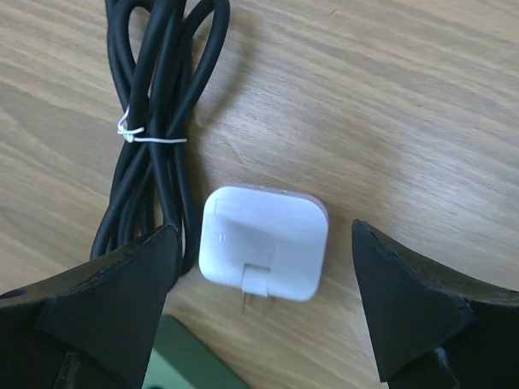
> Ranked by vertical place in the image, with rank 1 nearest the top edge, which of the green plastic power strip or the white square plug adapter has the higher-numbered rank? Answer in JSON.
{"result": "the green plastic power strip"}
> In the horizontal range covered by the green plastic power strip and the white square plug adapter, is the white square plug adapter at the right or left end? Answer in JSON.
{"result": "right"}
